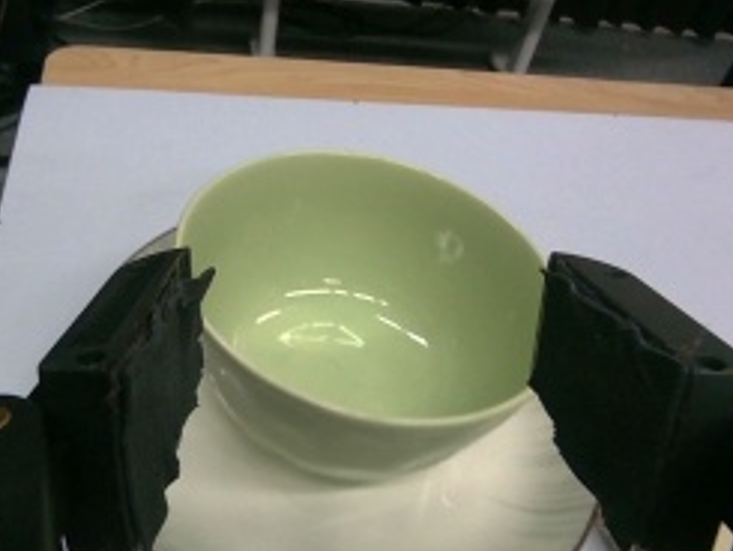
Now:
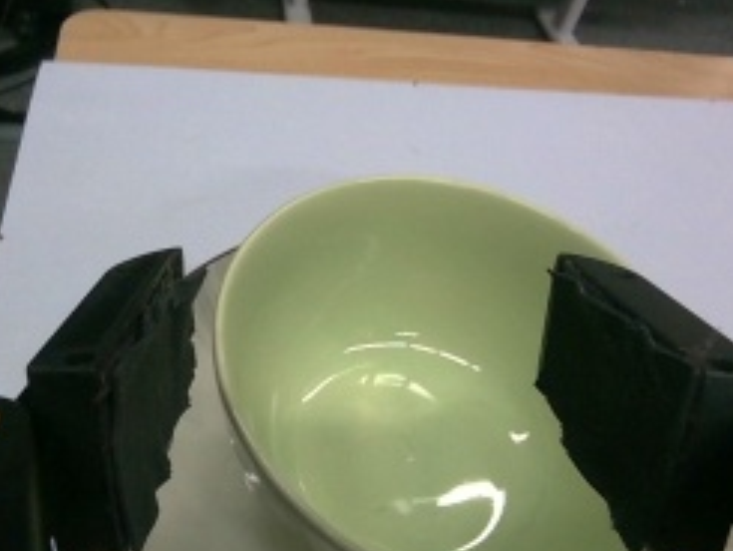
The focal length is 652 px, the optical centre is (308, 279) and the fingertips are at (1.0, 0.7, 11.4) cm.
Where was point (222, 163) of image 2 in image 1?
[187, 165]
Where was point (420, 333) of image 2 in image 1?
[344, 280]
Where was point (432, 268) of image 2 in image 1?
[353, 226]
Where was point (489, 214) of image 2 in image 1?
[409, 186]
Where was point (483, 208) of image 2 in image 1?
[403, 181]
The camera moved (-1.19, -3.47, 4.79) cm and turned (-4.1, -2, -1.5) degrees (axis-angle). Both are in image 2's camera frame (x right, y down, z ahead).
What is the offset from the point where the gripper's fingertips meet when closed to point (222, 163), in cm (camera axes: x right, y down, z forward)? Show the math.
Same point in image 1: (187, 165)
Lens distortion: small
Corrected for the turn = (187, 165) rotated by (4.1, 2, 1.5) degrees = (212, 114)
Shift in y = 114 - 163 = -49 px
Pixels from centre = 114 - 279 = -165 px
Depth = (focal length * move down - pixels from centre * move ahead) / shift = (652 * (-3.47) - (-165) * 4.79) / (-49) = (-2262.44 - (-790.35)) / (-49) = -1472.09 / (-49) = 30.0 cm
Right of the camera = (x - centre x) * depth / focal length = (222 - 308) * 30.0 / 652 = -4.0 cm
Down from the camera = (y - centre y) * depth / focal length = (163 - 279) * 30.0 / 652 = -5.3 cm
From the fingertips = (right, down, depth) - fingertips = (-4.0, -5.3, 30.0) - (1.0, 0.7, 11.4) = (-5.0, -6.0, 18.6) cm
Between the fingers? no
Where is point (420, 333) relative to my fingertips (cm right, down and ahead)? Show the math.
Same point in image 1: (344, 280)
Lens distortion: small
Corrected for the turn = (344, 280) rotated by (4.1, 2, 1.5) degrees = (368, 234)
Shift in y = 234 - 333 = -99 px
Pixels from centre = 234 - 279 = -45 px
Depth = (focal length * move down - pixels from centre * move ahead) / shift = (652 * (-3.47) - (-45) * 4.79) / (-99) = (-2262.44 - (-215.55)) / (-99) = -2046.89 / (-99) = 20.7 cm
Right of the camera = (x - centre x) * depth / focal length = (420 - 308) * 20.7 / 652 = 3.6 cm
Down from the camera = (y - centre y) * depth / focal length = (333 - 279) * 20.7 / 652 = 1.7 cm
From the fingertips = (right, down, depth) - fingertips = (3.6, 1.7, 20.7) - (1.0, 0.7, 11.4) = (2.6, 1.0, 9.3) cm
Between the fingers? no
